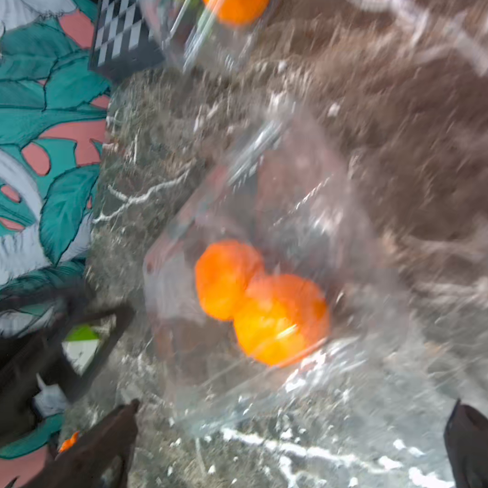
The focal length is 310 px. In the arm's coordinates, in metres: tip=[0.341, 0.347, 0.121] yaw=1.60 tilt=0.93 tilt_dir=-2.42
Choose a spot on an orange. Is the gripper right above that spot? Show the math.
Orange: at (281, 320)
Going straight down, the gripper lands at: (414, 372)
Gap right in the image ≈ -0.056 m
Gap up in the image ≈ 0.026 m
Image right, in the arm's axes = (cos(yaw), sin(yaw)) = (cos(1.60), sin(1.60)) = (-0.029, 1.000)
Image up, in the arm's axes = (-sin(yaw), cos(yaw)) = (-1.000, -0.029)
Move = gap right × image right + gap up × image up = -0.056 × (-0.029, 1.000) + 0.026 × (-1.000, -0.029) = (-0.024, -0.057) m
New position = tip + move = (0.341, 0.347) + (-0.024, -0.057) = (0.317, 0.290) m
Distance to move = √((-0.024)² + (-0.057)²) = 0.062 m
Lined up (within 0.02 m)? 0.062 ≥ 0.02, so no
